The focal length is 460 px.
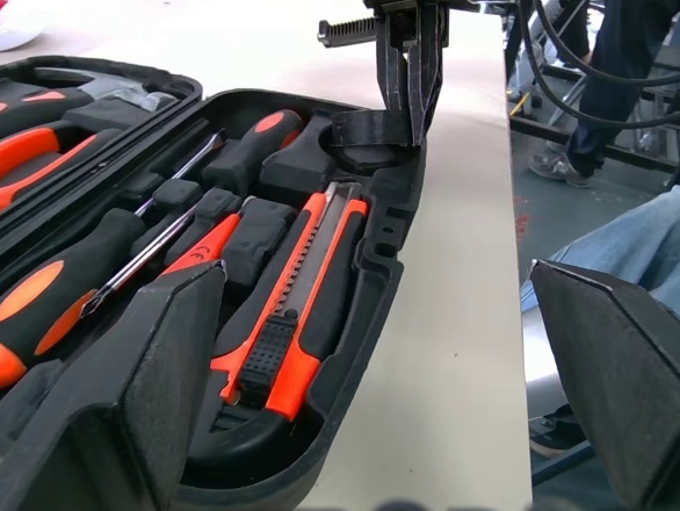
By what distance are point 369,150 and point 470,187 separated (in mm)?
69

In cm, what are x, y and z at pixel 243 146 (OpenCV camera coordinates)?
(-5.2, -5.8, 24.6)

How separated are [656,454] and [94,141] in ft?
0.847

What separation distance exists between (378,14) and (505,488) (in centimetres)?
22.5

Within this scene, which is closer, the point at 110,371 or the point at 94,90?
the point at 110,371

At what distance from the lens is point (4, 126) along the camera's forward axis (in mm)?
248

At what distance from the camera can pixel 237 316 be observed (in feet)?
0.548

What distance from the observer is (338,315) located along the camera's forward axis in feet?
0.543

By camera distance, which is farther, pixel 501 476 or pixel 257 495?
pixel 501 476

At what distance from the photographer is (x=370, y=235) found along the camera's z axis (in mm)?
190

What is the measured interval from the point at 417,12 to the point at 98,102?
0.198 metres

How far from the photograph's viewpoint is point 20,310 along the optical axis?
0.151m

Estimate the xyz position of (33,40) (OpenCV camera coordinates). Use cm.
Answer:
(-30.2, -21.3, 44.6)

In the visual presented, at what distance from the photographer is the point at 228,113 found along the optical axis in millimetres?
294

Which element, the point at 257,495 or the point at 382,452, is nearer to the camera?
the point at 257,495

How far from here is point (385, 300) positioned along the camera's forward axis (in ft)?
0.530

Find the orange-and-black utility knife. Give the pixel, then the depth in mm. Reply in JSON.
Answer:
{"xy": [297, 321], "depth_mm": 162}

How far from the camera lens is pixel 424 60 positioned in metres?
0.238
